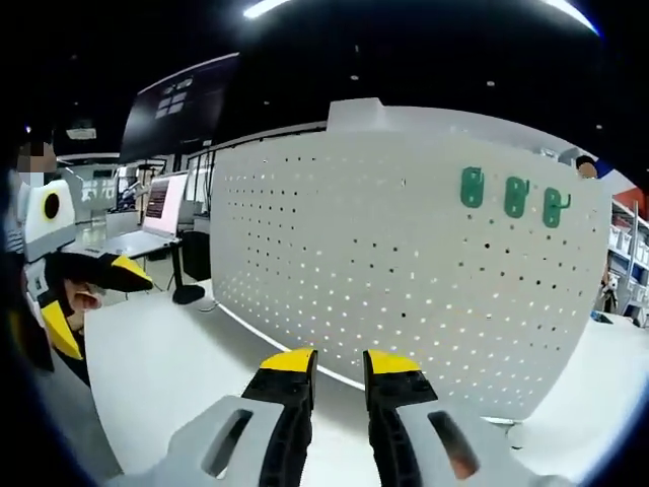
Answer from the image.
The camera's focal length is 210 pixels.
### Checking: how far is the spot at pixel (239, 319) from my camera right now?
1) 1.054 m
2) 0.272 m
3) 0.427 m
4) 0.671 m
3)

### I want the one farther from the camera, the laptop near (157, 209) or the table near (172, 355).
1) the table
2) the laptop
2)

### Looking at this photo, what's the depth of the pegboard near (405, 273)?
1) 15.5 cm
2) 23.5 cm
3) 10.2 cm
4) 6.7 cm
2)

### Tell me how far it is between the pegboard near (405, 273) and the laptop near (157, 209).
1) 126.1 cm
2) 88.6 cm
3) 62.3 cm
2)

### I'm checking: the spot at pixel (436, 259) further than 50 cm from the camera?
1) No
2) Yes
1)

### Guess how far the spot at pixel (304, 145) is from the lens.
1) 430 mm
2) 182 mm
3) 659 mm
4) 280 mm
4)

